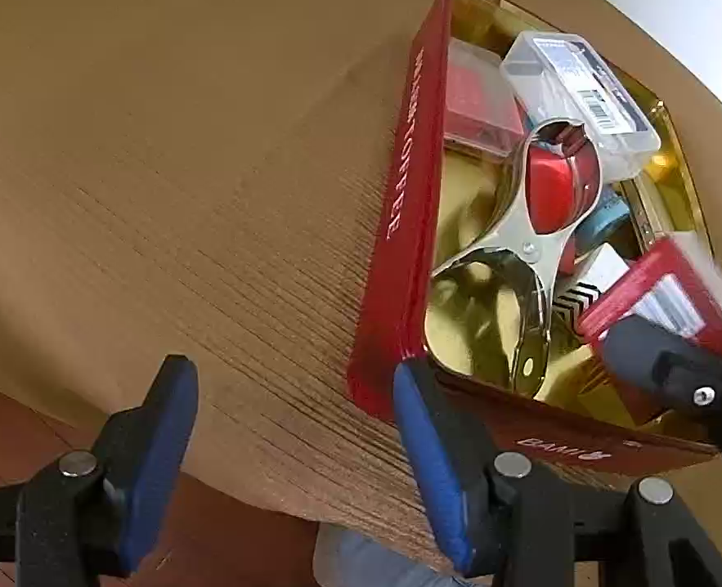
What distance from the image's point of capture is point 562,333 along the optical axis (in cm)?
22.9

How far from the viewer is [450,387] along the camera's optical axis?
0.497ft

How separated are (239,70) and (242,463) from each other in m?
0.192

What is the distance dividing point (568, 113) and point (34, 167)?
258 mm

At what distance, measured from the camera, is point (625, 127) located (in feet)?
0.752

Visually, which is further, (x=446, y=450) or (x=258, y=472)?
(x=258, y=472)

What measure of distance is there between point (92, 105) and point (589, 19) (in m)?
0.479

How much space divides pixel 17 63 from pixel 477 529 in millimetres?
277

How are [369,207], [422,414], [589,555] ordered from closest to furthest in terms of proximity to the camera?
[589,555], [422,414], [369,207]

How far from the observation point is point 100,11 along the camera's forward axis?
0.226m

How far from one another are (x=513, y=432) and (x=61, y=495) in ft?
0.478

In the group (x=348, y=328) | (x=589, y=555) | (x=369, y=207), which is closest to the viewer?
(x=589, y=555)

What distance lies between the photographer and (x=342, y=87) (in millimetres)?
257

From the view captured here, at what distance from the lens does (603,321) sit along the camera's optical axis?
0.171 m

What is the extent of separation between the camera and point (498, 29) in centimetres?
27.1

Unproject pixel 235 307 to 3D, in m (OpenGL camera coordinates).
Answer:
(-0.048, -0.006, -0.190)

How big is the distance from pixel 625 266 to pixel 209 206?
192 millimetres

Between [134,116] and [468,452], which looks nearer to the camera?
[468,452]

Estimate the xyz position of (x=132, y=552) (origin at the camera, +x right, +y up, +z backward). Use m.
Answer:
(-0.032, -0.040, -0.063)

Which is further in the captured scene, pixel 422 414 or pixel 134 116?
pixel 134 116

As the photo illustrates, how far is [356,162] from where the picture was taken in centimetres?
23.9

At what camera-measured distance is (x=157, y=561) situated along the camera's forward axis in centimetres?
60.2

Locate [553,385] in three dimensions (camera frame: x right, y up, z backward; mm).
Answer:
(89, -44, -219)
